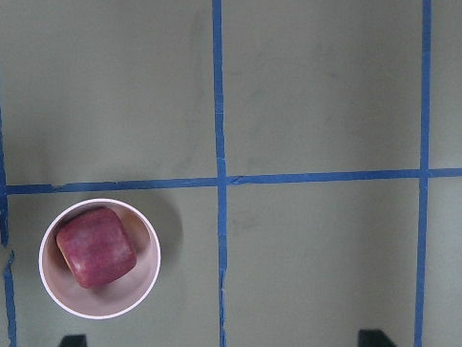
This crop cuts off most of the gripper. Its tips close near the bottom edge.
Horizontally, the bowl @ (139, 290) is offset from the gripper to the left.
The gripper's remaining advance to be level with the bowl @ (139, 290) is 29.8 cm.
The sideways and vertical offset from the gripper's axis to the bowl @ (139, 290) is 6.4 cm to the left and 8.6 cm down.
